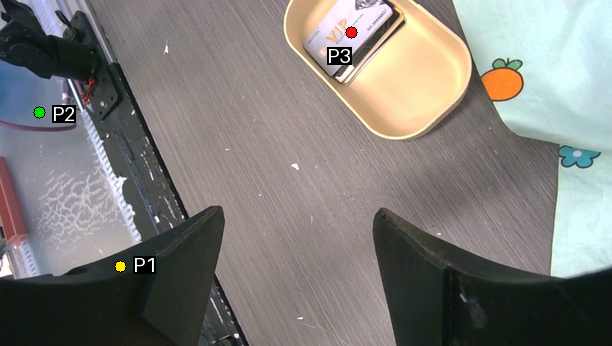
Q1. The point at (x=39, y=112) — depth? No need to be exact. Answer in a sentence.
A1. In camera coordinates, the point at (x=39, y=112) has a depth of 643 mm.

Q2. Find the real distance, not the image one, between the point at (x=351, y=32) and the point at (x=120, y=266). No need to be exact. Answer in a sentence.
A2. The distance from the point at (x=351, y=32) to the point at (x=120, y=266) is 310 mm.

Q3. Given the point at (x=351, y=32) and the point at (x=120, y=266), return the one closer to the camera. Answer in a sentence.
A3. Out of the point at (x=351, y=32) and the point at (x=120, y=266), closest to the camera is the point at (x=120, y=266).

